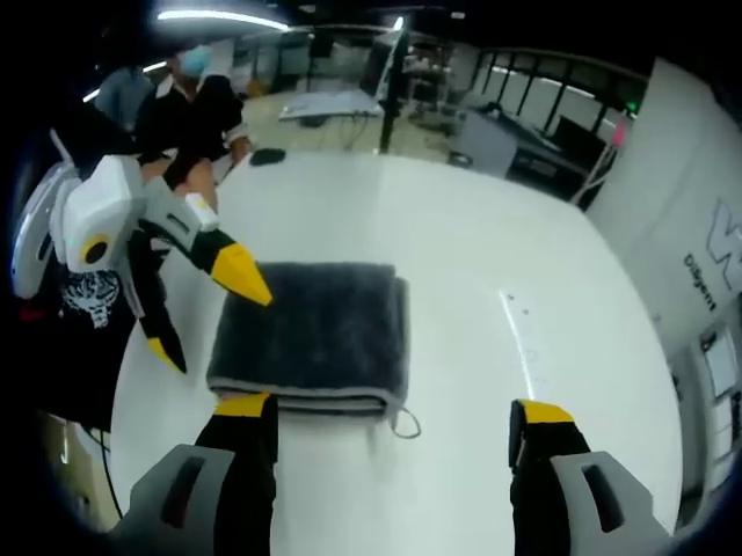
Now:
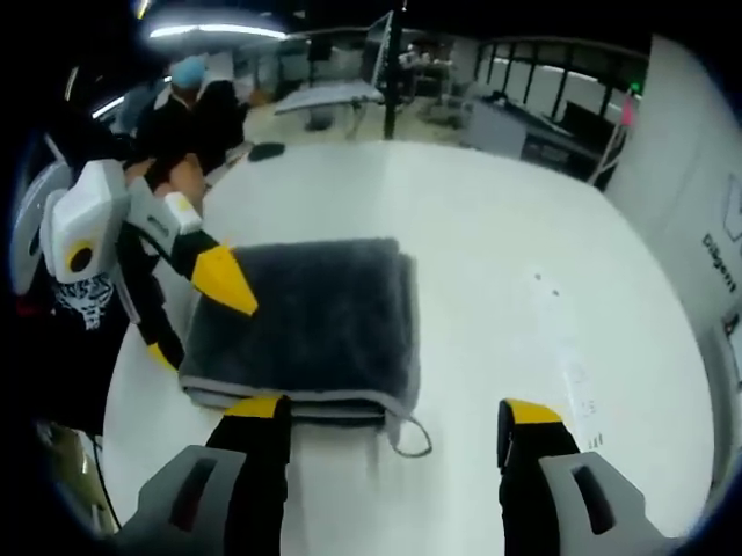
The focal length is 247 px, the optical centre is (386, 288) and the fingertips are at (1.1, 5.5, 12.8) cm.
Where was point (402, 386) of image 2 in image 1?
[397, 384]
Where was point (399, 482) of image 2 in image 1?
[394, 462]
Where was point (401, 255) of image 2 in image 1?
[397, 279]
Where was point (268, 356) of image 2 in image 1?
[288, 359]
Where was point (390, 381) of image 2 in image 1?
[388, 380]
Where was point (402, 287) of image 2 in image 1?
[397, 308]
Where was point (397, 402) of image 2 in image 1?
[393, 396]
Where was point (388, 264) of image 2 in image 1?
[387, 288]
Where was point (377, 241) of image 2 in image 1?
[376, 266]
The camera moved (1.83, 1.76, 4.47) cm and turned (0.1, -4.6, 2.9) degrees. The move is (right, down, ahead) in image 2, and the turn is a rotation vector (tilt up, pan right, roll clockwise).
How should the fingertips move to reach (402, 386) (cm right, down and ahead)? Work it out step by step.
Same point in image 1: (397, 384)
Lens distortion: small
With the camera's turn undone = (397, 384) rotated by (-0.1, 4.6, -2.9) degrees = (422, 384)
Disparity in x = 422 − 402 = 20 px
Pixels from centre = 422 − 386 = 36 px
Depth = (focal length × move right − pixels from centre × move ahead) ÷ disparity = (247 × 1.83 − 36 × 4.47) ÷ 20 = (452.01 − 160.92) ÷ 20 = 291.09 ÷ 20 = 14.6 cm
Right of the camera ≈ 1.0 cm
Down from the camera ≈ 6.1 cm
Offset = (right, down, depth) − fingertips = (1.0, 6.1, 14.6) − (1.1, 5.5, 12.8) = (-0.1, 0.6, 1.8) cm
Is that point where the fingertips would close? no
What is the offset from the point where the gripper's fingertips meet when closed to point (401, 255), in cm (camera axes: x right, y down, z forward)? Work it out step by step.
Same point in image 1: (397, 279)
Lens distortion: small
With the camera's turn undone = (397, 279) rotated by (-0.1, 4.6, -2.9) degrees = (417, 278)
Disparity in y = 278 − 255 = 23 px
Pixels from centre = 278 − 288 = -10 px
Depth = (focal length × move down − pixels from centre × move ahead) ÷ disparity = (247 × 1.76 − (-10) × 4.47) ÷ 23 = (434.72 − (-44.7)) ÷ 23 = 479.42 ÷ 23 = 20.8 cm
Right of the camera = (x − centre x) × depth ÷ focal length = (401 − 386) × 20.8 ÷ 247 = 1.3 cm
Down from the camera = (y − centre y) × depth ÷ focal length = (255 − 288) × 20.8 ÷ 247 = -2.8 cm
Offset = (right, down, depth) − fingertips = (1.3, -2.8, 20.8) − (1.1, 5.5, 12.8) = (0.2, -8.3, 8.0) cm
Is that point where the fingertips would close? no
